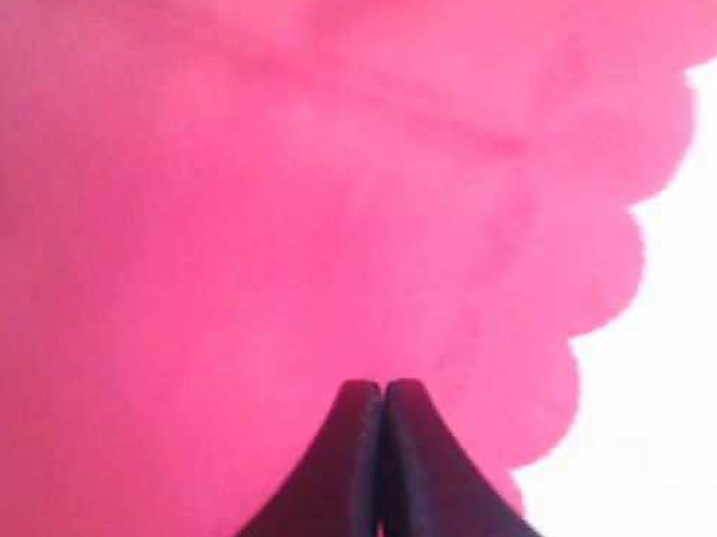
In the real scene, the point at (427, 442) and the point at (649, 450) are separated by 5.2 inches, point to point.
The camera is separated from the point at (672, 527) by 8.0 inches.
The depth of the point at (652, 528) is 8.0 inches.
